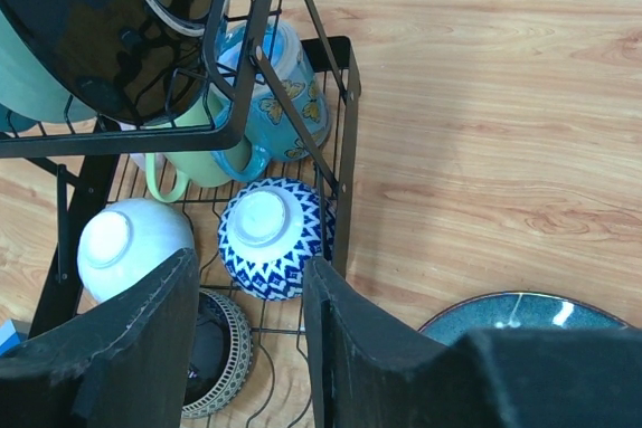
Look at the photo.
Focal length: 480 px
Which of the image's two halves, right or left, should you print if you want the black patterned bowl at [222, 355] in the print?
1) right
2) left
2

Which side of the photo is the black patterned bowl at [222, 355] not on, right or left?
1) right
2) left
1

